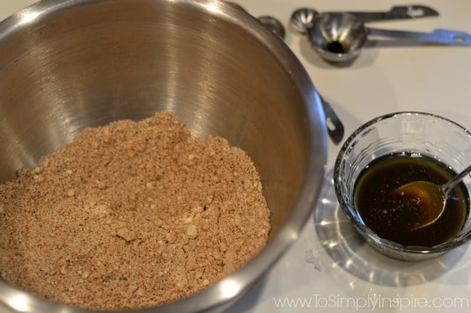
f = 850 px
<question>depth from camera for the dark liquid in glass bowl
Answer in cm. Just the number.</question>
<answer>55.0</answer>
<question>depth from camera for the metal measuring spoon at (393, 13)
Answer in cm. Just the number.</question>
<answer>66.9</answer>
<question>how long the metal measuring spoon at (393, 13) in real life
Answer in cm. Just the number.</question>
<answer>11.5</answer>
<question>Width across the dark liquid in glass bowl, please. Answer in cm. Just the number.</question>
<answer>7.5</answer>
